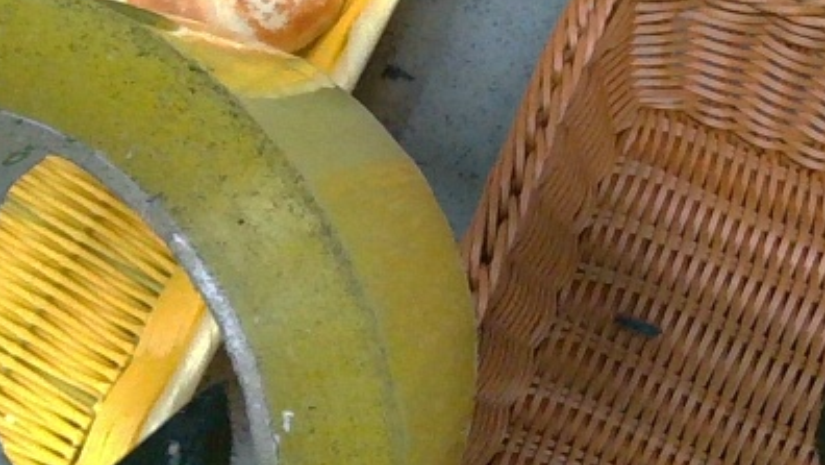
For the fingers to point straight at the tape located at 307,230, how much horizontal and vertical travel is needed? Report lengths in cm. Leave out the unit. Use signs: + is left and down.
Answer: +2.2, -2.5
how far is the basket located at 765,188 in front of gripper along the direction its pointing
Report lengths in cm. Leave out the unit.
Answer: 19.7
Relative to where the hand is now, is the basket located at 765,188 left or right?
Answer: right
camera to the tape distance pls
Report lengths in cm. Leave out the unit.
Answer: 8.7
